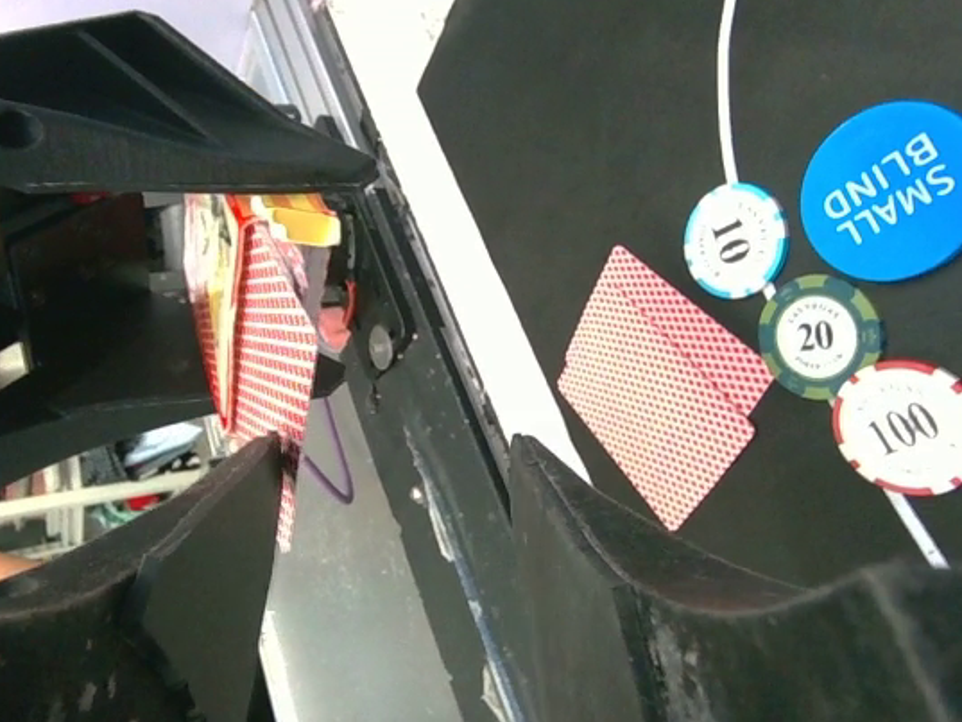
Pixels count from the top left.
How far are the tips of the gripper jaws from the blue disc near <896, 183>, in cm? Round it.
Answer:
16 cm away.
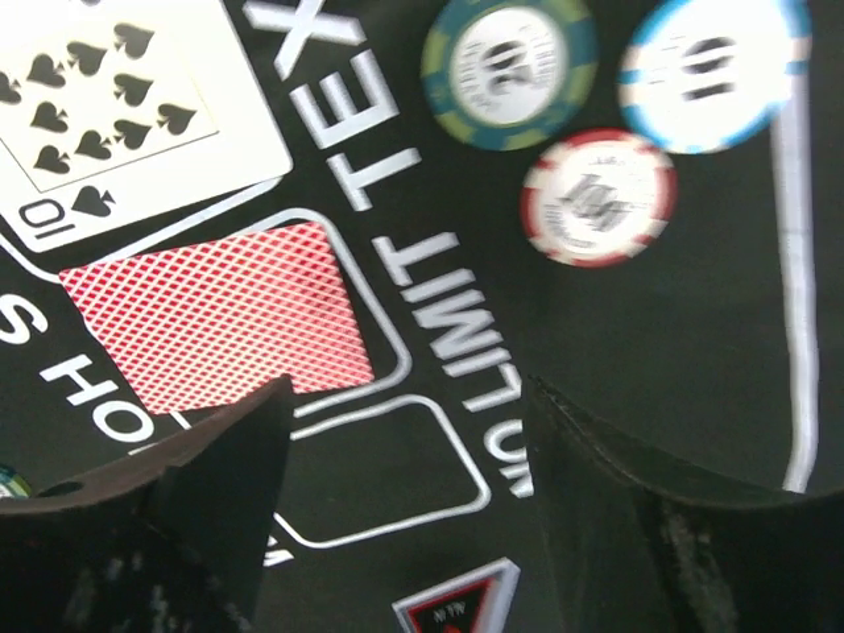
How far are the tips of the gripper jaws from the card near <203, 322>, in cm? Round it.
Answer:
7 cm away.
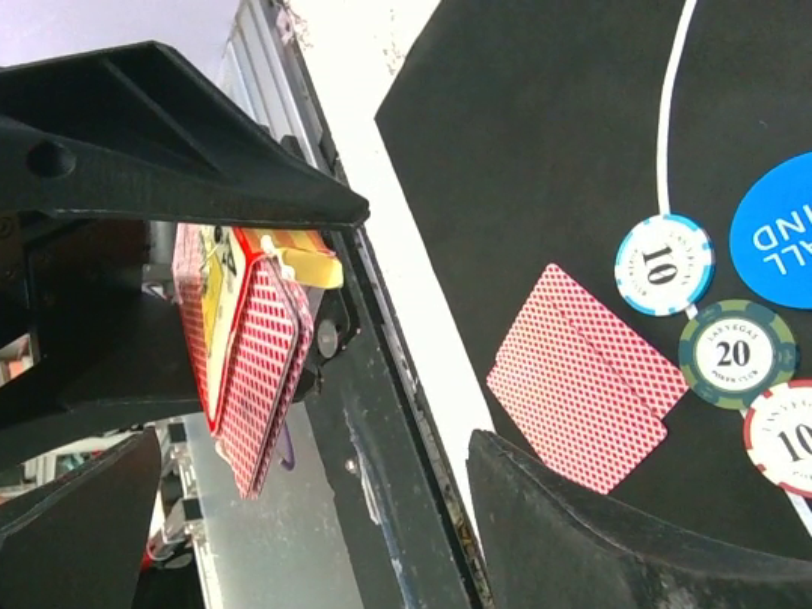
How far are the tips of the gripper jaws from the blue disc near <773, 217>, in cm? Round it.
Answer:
18 cm away.
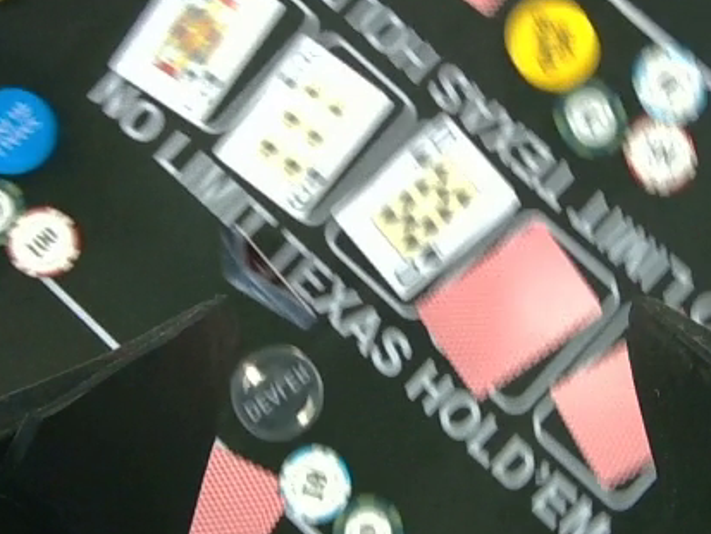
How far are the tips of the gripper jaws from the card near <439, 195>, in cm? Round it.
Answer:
24 cm away.
